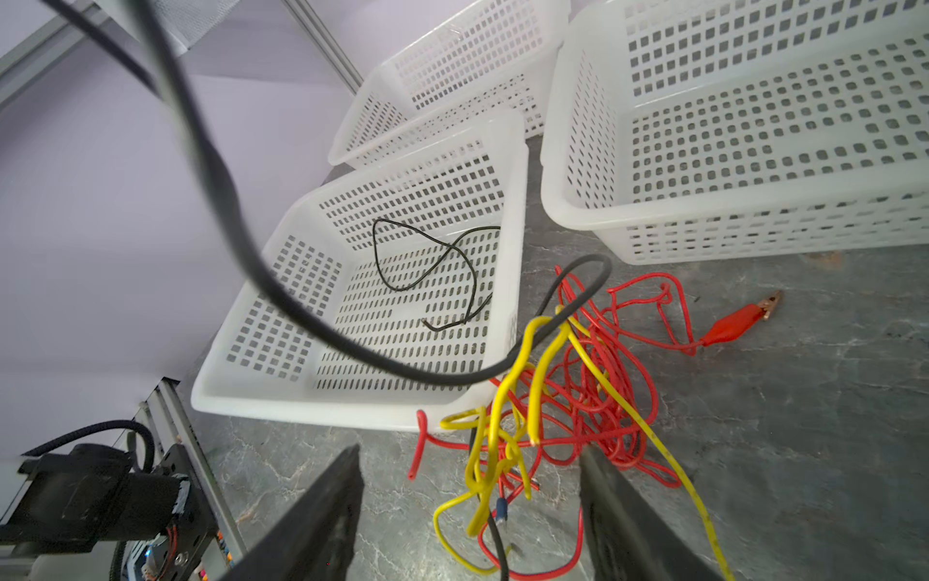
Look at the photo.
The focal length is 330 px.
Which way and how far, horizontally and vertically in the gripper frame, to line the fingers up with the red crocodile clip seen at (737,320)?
right: 181 millimeters / down: 33 millimeters

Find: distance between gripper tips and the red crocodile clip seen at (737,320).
219 millimeters

